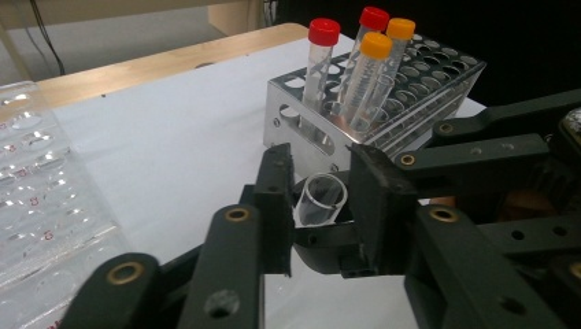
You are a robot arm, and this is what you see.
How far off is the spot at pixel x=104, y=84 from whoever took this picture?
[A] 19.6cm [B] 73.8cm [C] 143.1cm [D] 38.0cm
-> [D]
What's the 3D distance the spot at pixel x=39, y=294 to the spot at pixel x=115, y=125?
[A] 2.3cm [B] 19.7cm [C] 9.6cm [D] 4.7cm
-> [B]
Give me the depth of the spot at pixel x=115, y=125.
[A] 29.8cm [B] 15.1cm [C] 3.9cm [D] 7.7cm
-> [A]
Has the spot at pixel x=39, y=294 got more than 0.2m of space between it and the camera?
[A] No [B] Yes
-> [A]
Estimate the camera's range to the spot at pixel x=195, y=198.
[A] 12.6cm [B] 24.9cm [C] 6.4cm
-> [B]
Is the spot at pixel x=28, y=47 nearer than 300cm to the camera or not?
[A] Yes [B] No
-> [A]
